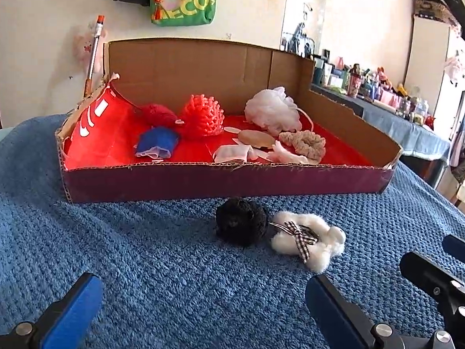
Query: How far into the scene is the red-lined cardboard box at (163, 71), counting from the camera in m? Reply in plain English.
Result: I'd say 0.358 m.
Query: what depth is the white fluffy scrunchie at (330, 245) at
[m] Reply in plain English.
Result: The depth is 0.163 m.
Query: the black pompom at (241, 220) how wide
[m] Reply in plain English.
Result: I'd put it at 0.036 m.
Query: How far is it from the white fluffy scrunchie at (330, 245) over to the red-lined cardboard box at (163, 71) in m? Reply in plain English.
Result: About 0.351 m.
